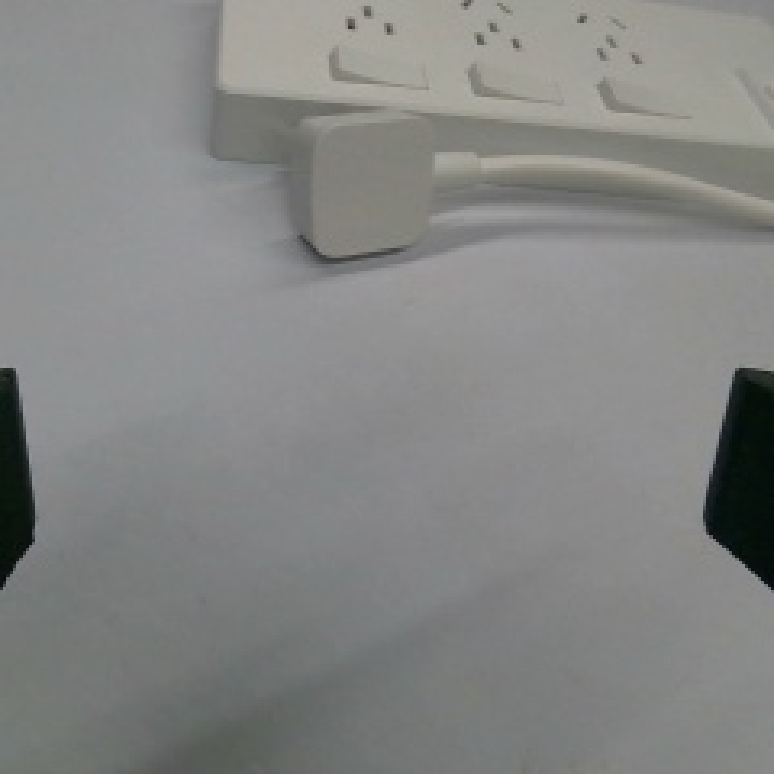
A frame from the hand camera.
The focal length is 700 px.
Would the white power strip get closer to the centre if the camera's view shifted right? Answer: Yes.
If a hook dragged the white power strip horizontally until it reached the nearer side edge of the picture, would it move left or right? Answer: Right.
